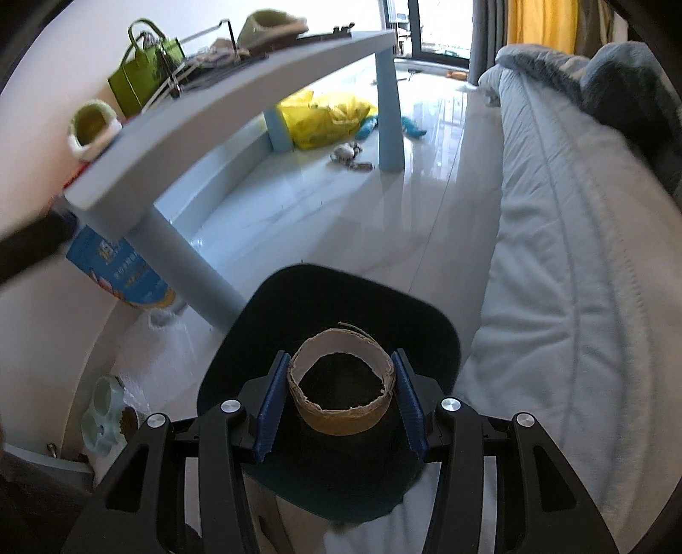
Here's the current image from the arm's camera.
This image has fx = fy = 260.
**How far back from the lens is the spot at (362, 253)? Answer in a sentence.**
It's roughly 623 millimetres from the lens.

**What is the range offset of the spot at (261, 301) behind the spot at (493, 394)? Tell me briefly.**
124 millimetres.

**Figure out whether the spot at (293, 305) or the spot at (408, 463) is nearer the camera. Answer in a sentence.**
The spot at (408, 463) is in front.

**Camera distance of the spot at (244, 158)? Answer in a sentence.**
The spot at (244, 158) sits about 840 millimetres away.

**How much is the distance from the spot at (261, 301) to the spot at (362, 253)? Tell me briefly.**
Roughly 385 millimetres in a straight line.

